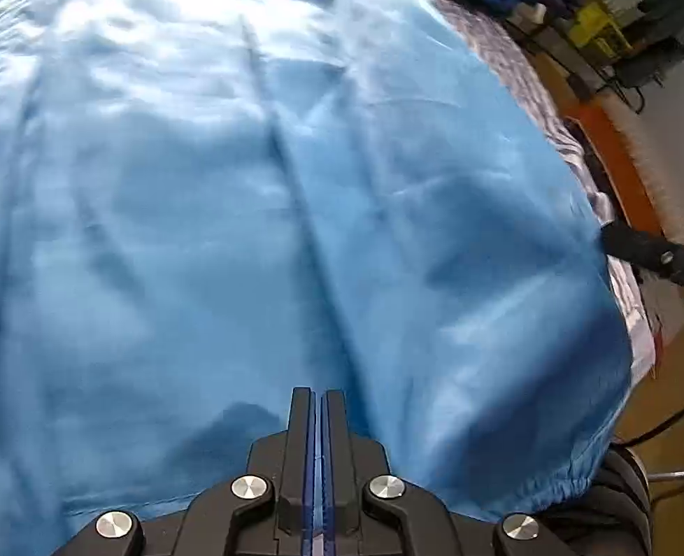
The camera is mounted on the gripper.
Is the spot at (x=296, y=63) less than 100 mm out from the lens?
No.
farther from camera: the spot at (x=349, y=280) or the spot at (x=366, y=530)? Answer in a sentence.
As for the spot at (x=349, y=280) and the spot at (x=366, y=530), the farther away is the spot at (x=349, y=280).
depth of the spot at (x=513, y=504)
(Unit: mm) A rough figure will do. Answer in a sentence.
The distance between the lens and the spot at (x=513, y=504) is 144 mm.
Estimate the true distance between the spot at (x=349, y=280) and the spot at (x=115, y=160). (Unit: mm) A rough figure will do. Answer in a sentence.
A string stretched from the spot at (x=349, y=280) to the spot at (x=115, y=160) would measure 95 mm.
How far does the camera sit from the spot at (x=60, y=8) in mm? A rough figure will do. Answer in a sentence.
From the viewpoint of this photo, the spot at (x=60, y=8) is 137 mm away.
